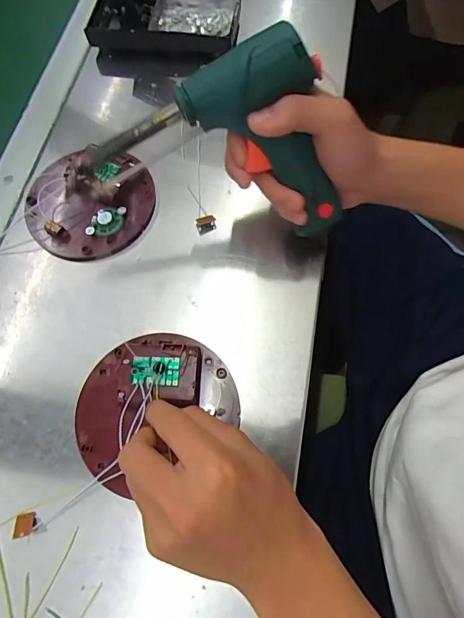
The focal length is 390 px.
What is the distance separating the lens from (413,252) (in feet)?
1.58

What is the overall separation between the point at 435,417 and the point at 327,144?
240 millimetres

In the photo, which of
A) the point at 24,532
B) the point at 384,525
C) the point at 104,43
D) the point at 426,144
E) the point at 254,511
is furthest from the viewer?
the point at 104,43

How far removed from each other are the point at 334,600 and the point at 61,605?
0.18 meters

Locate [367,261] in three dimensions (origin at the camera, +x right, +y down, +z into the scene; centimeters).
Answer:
(17.1, -6.0, 49.8)

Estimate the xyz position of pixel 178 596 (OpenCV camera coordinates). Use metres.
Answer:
(-0.036, 0.190, 0.261)

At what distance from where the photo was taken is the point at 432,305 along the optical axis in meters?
0.48

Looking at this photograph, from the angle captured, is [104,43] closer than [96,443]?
No

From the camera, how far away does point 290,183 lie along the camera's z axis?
30.2 centimetres

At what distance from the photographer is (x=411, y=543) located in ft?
1.02

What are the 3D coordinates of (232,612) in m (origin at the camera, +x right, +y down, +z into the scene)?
(0.000, 0.196, 0.254)

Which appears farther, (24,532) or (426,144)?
(426,144)

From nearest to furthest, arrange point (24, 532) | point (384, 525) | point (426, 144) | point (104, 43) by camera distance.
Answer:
point (24, 532) < point (426, 144) < point (384, 525) < point (104, 43)

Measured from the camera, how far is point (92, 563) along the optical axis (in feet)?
0.88

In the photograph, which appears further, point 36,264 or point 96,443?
point 36,264

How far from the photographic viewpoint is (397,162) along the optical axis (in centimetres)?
29.3

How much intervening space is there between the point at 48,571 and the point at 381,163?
372 millimetres

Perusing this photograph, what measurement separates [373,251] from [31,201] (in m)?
0.39

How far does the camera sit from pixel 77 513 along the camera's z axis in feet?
0.93

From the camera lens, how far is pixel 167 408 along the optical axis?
0.25 m

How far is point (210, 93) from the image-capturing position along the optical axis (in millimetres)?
258

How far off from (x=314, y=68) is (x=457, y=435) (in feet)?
0.95

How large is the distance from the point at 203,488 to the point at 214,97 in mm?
239
